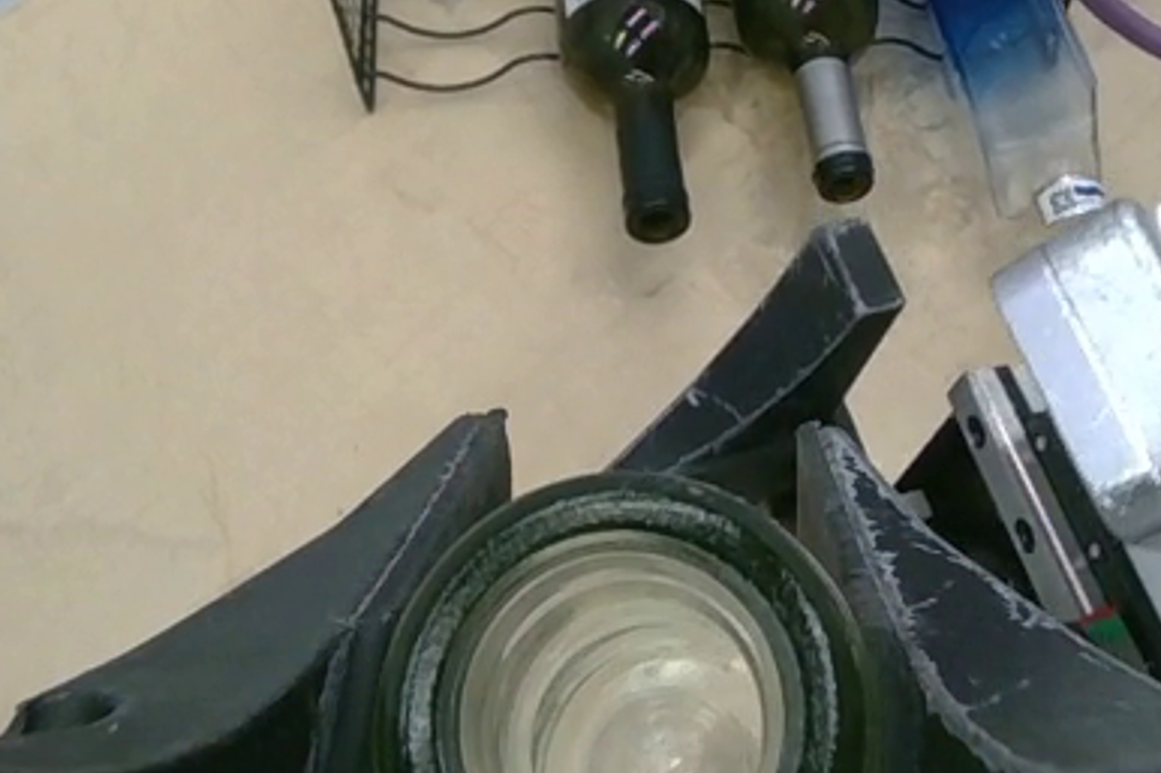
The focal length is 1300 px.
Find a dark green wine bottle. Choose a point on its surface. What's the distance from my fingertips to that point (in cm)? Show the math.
Where the fingertips would meet: pixel (654, 441), depth ≈ 14.8 cm
Dark green wine bottle: pixel (804, 7), depth ≈ 63.9 cm
Forward = object depth − fingertip depth = 63.9 − 14.8 = 49.1 cm
Right of the fingertips ≈ 4.8 cm
Down from the fingertips ≈ -13.3 cm
Distance = √(forward² + right² + down²) = √(49.1² + 4.8² + (-13.3)²) = 51.1 cm
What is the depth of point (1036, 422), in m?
0.225
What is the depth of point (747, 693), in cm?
9.7
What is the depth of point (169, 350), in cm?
58.6
